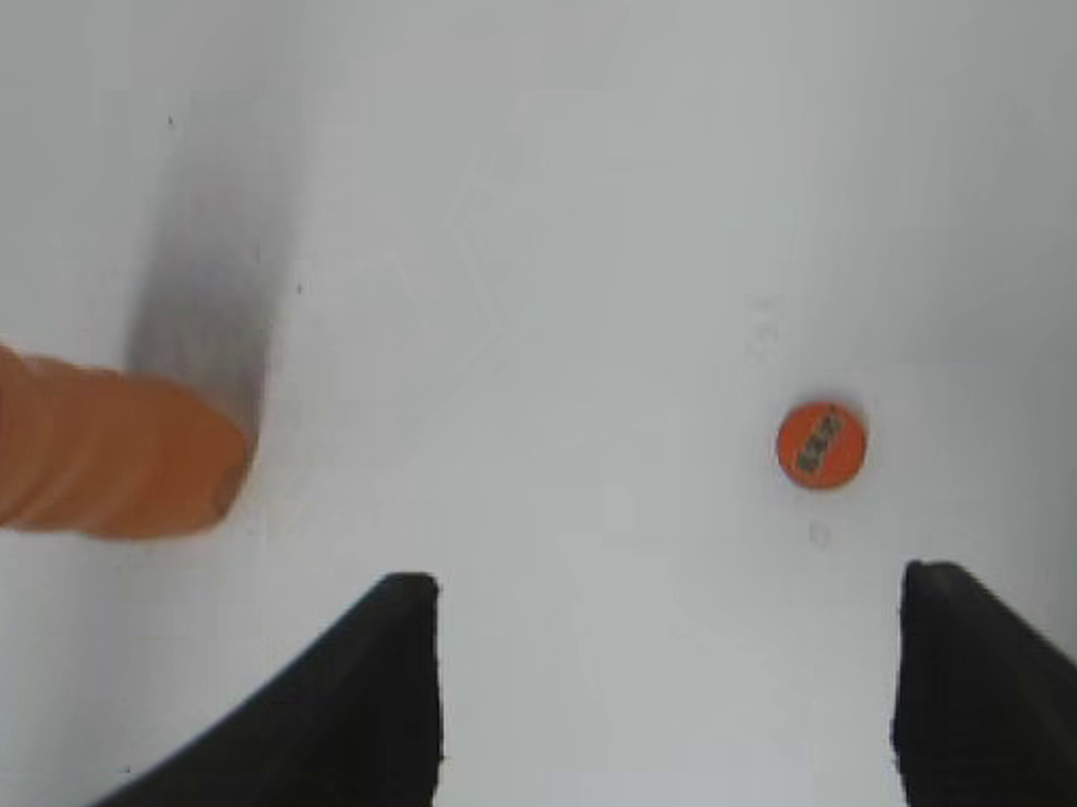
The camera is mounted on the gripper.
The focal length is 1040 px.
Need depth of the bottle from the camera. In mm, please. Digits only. 323
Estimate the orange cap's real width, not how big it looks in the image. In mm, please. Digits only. 29
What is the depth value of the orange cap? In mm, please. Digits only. 349
